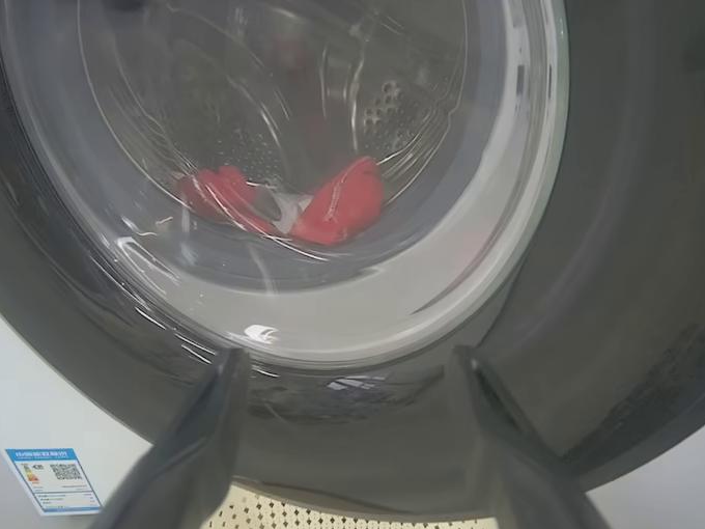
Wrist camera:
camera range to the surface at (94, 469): 51.5cm
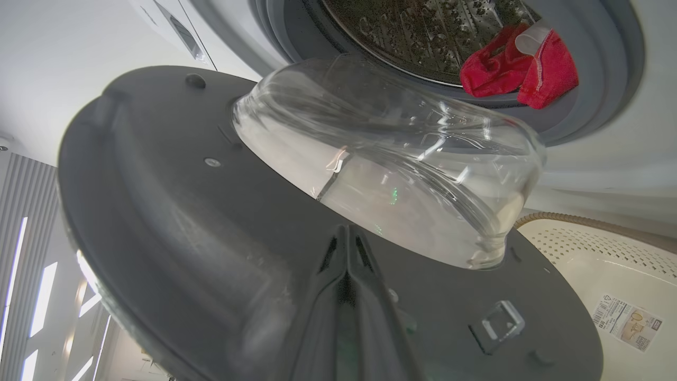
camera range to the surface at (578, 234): 40.8cm
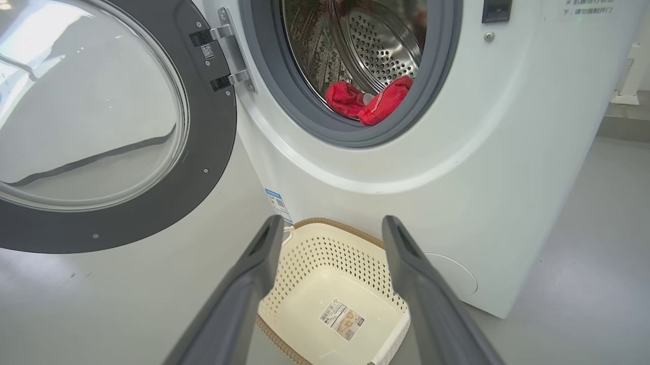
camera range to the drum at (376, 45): 64.0cm
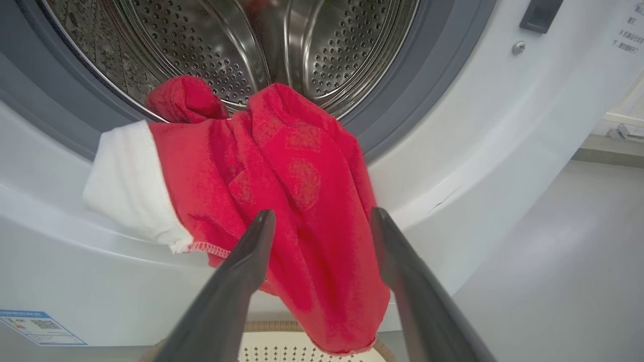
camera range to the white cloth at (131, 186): 13.7cm
